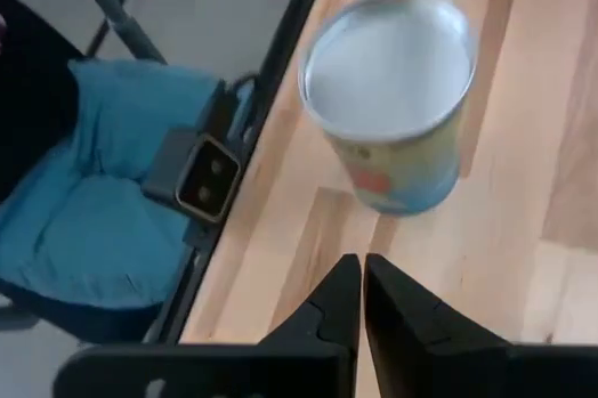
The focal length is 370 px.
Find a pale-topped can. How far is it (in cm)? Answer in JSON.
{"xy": [386, 92], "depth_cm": 13.7}
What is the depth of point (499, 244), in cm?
20.0
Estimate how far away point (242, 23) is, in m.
1.09
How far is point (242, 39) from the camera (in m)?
1.07
